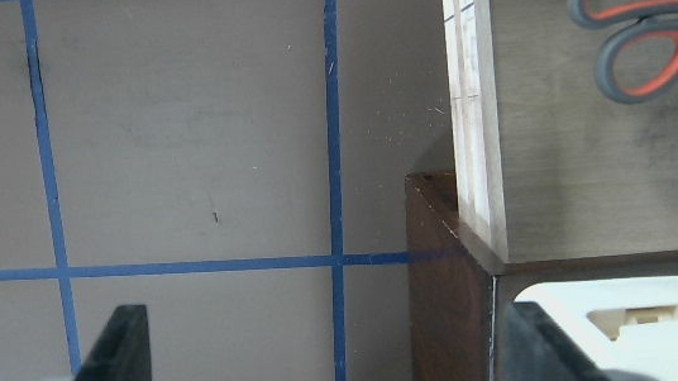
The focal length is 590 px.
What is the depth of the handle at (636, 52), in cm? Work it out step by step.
Physical size ~ 4.7 cm
Endpoints: (636, 24), (636, 103)
Apparent size = 103 - 24 = 79 px
Distance from the camera = focal length * physical size / apparent size = 590 * 4.7 / 79 = 35.1 cm
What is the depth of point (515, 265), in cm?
28.2
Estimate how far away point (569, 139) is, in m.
0.360
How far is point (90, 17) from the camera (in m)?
0.461
